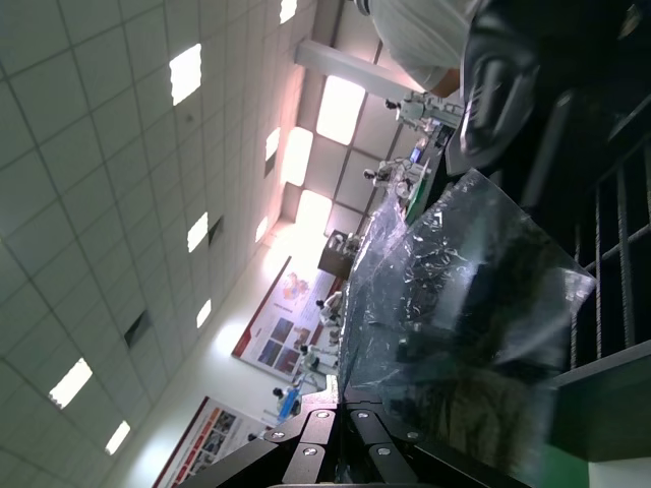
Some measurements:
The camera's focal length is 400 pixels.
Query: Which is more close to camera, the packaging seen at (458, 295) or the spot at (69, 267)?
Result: packaging seen at (458, 295)
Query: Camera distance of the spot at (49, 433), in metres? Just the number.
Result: 4.18
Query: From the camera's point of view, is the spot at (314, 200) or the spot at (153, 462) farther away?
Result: spot at (314, 200)
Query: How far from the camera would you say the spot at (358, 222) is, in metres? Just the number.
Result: 8.23
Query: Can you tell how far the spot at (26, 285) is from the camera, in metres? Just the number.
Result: 2.86
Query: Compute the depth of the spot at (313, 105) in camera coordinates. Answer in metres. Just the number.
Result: 6.96
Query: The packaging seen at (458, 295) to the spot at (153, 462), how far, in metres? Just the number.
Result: 7.57
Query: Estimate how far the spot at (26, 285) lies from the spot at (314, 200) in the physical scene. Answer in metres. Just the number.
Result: 5.82
